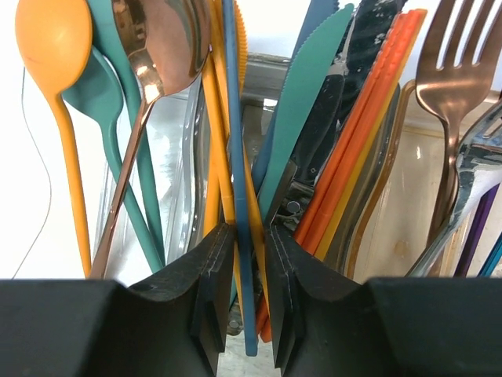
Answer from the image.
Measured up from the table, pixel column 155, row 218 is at 0.029 meters.
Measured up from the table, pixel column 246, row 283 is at 0.050 meters.
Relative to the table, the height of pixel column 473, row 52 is 0.076 meters.
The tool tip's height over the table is 0.048 meters.
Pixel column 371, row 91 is 0.069 meters above the table.
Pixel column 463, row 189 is 0.065 meters above the table.
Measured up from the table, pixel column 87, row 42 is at 0.079 meters.
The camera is 0.195 meters above the table.
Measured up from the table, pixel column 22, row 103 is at 0.000 meters.
